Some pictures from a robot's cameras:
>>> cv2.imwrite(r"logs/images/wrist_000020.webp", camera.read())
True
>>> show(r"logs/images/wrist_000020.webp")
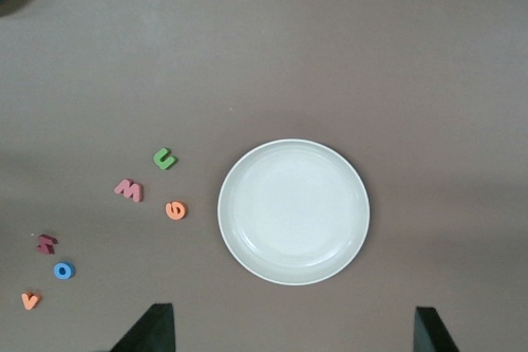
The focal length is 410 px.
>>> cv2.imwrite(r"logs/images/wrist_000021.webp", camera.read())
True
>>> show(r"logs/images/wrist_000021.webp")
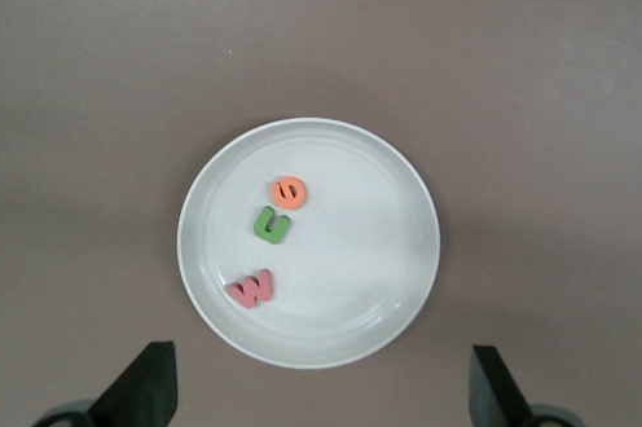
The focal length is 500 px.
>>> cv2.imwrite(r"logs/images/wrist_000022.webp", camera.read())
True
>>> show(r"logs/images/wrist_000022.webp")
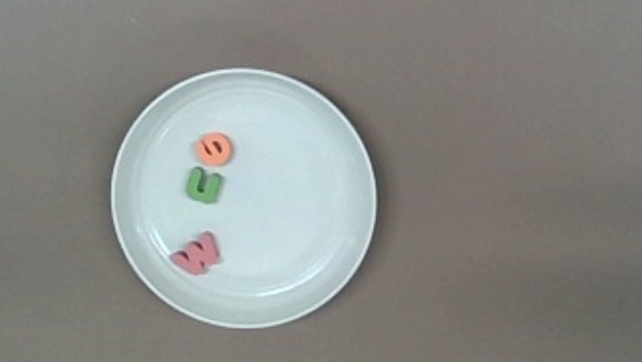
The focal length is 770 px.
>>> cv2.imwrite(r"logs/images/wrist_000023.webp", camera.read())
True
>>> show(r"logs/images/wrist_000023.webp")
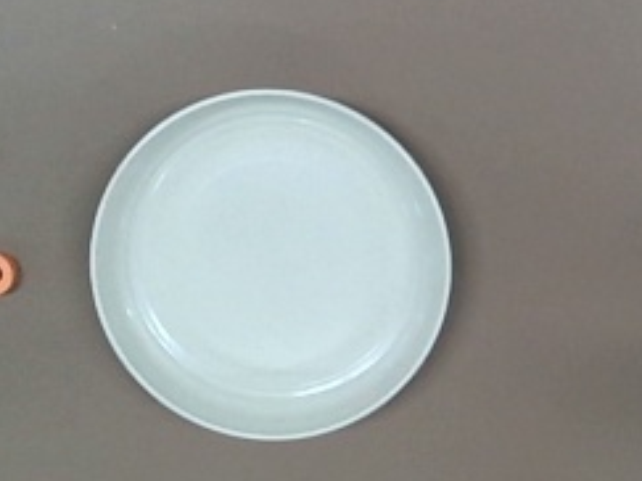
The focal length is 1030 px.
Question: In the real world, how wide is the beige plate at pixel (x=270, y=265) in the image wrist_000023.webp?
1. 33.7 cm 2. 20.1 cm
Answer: 2

